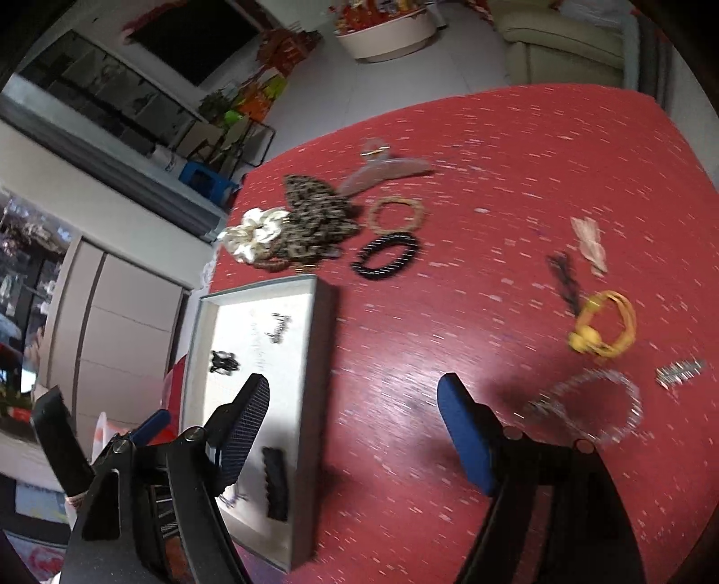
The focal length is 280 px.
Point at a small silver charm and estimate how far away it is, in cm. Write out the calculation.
Location: (275, 337)
Endpoints: (272, 342), (282, 315)
Size in the image = √((282 − 272)² + (342 − 315)²) = 29 px
True size ≈ 3.2 cm
Distance from the camera = focal length × true size ÷ size in the image = 280 × 3.2 ÷ 29 = 30.9 cm
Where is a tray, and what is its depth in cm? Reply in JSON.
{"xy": [236, 321], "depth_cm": 33.3}
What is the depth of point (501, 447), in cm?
6.9
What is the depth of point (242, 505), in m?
0.243
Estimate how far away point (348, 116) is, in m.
1.369
